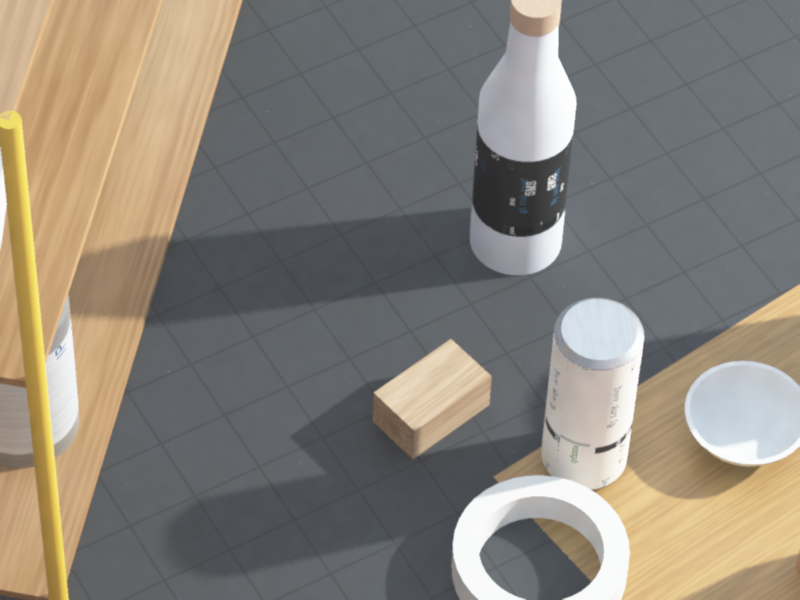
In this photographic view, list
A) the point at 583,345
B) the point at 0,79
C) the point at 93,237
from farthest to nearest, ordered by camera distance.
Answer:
the point at 93,237
the point at 583,345
the point at 0,79

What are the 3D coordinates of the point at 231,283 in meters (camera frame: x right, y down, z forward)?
(-0.109, -0.011, 2.153)

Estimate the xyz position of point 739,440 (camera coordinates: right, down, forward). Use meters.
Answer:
(0.212, 0.088, 2.083)

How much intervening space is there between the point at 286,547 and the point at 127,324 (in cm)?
19.3

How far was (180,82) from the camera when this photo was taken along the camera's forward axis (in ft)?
7.372

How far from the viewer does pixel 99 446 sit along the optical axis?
2.065 meters

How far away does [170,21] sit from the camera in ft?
7.480

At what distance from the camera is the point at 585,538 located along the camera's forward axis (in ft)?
6.694

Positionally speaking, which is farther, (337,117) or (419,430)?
(337,117)

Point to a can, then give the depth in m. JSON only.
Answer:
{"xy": [591, 392], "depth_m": 1.975}

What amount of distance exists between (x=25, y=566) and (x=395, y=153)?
40.1cm

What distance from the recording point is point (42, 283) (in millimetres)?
1863

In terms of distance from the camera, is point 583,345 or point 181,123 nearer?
point 583,345

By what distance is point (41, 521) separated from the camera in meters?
1.923

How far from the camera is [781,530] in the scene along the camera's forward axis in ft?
6.718

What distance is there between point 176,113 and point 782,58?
0.416m

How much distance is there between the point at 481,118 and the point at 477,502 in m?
0.239

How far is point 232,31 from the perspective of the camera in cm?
228.3
